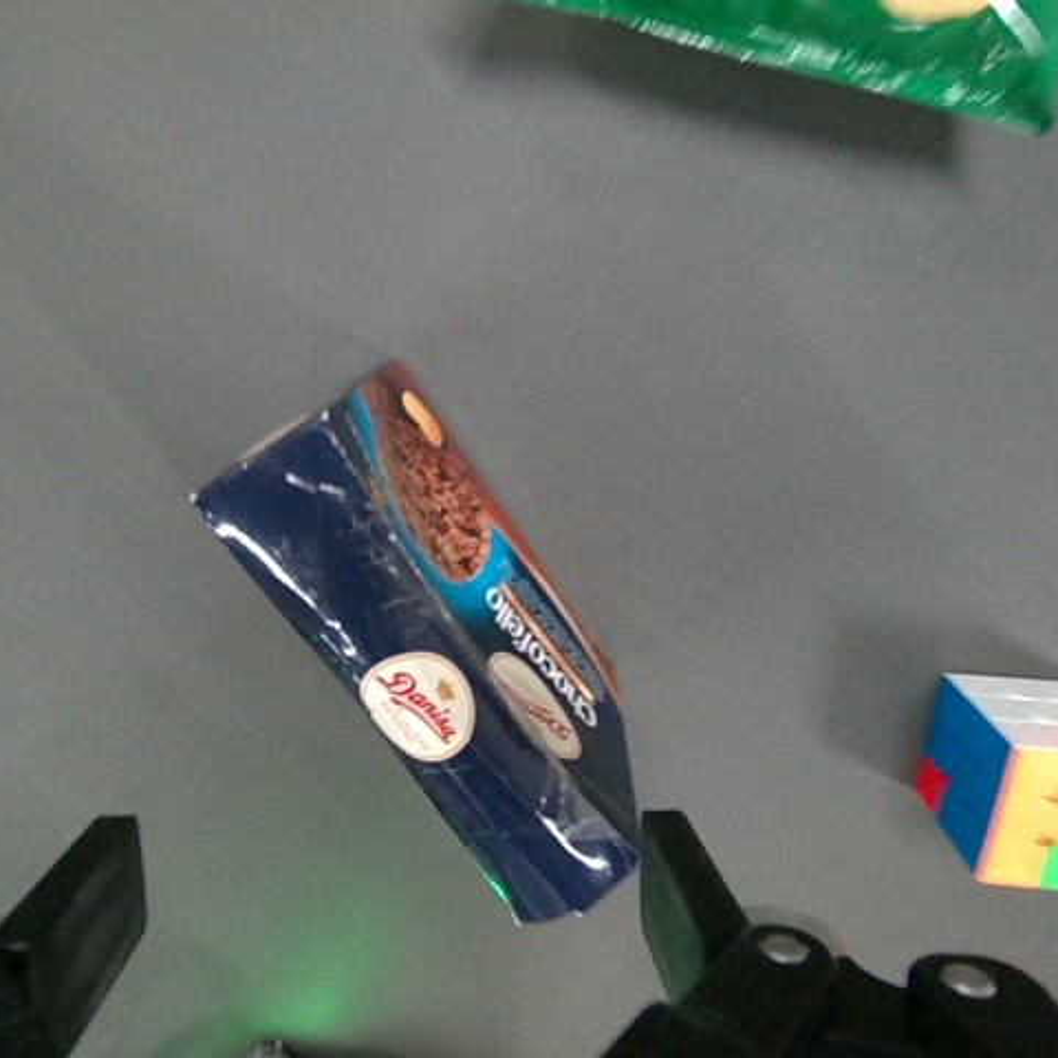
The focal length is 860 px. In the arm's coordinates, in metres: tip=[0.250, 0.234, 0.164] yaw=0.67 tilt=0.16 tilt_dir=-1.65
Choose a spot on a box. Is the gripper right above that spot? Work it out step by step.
Box: at (430, 640)
Spot straight below the gripper: (406, 735)
Gap right in the image ~ 0.006 m
Gap up in the image ~ 0.022 m
Image right, in the arm's axes = (cos(yaw), sin(yaw)) = (cos(0.67), sin(0.67)) = (0.784, 0.621)
Image up, in the arm's axes = (-sin(yaw), cos(yaw)) = (-0.621, 0.784)
Move = gap right * image right + gap up * image up = 0.006 * (0.784, 0.621) + 0.022 * (-0.621, 0.784) = (-0.009, 0.021) m
Target = tip + move = (0.250, 0.234) + (-0.009, 0.021) = (0.241, 0.255) m
Length of the move = sqrt((-0.009)**2 + 0.021**2) = 0.023 m
Lined up (within 0.02 m)? 0.023 >= 0.02, so no
